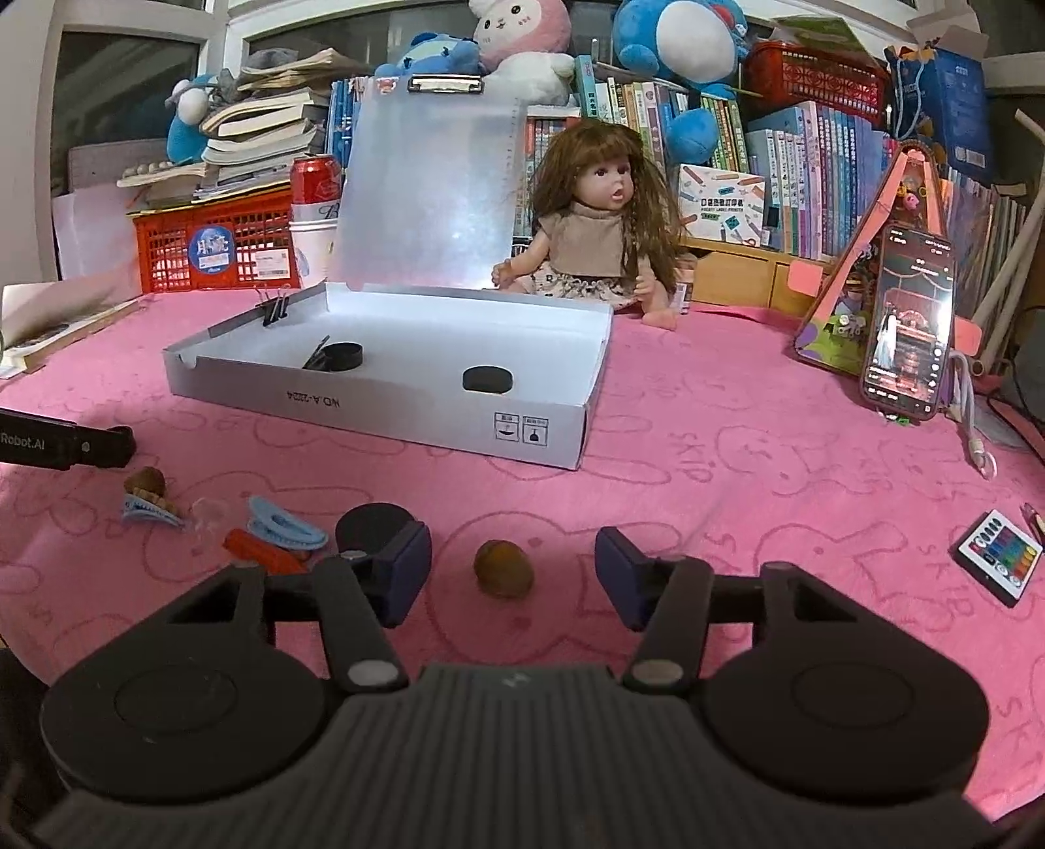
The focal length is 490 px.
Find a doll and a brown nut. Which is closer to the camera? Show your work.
Doll: at (598, 228), depth ≈ 50.5 cm
Brown nut: at (503, 568), depth ≈ 16.4 cm
Depths: 16.4 < 50.5
Closer: brown nut
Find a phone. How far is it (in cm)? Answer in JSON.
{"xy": [904, 326], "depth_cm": 31.2}
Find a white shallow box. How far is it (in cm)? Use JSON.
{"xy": [391, 418], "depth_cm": 25.2}
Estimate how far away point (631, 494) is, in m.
0.227
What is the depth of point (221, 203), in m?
0.573
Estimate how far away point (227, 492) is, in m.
0.207
